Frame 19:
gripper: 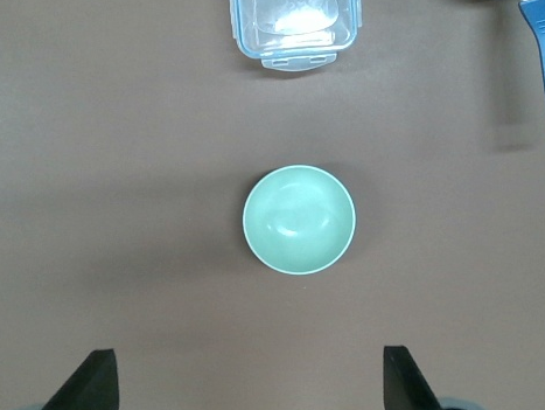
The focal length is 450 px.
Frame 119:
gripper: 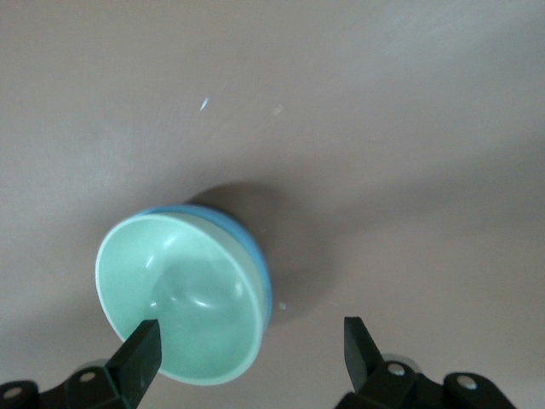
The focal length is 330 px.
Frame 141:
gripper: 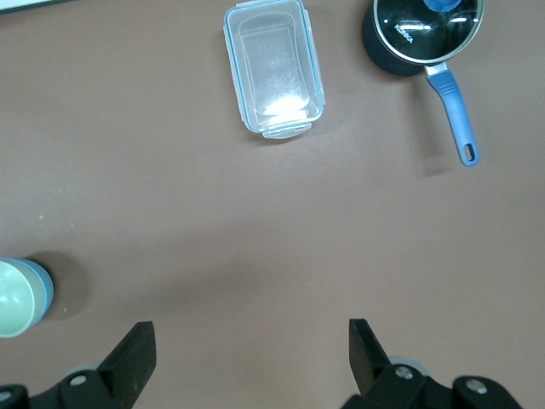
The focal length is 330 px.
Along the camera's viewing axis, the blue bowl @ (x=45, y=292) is 60 cm out.
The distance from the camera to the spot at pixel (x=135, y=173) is 62 cm.
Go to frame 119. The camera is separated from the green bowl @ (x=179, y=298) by 27 cm.
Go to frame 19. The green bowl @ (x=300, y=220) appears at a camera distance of 59 cm.
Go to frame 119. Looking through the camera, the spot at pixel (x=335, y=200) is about 27 cm away.
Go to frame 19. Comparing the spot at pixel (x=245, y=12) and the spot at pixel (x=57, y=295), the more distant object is the spot at pixel (x=57, y=295).
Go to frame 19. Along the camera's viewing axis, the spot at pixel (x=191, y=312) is 63 cm out.
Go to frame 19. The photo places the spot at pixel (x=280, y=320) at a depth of 63 cm.
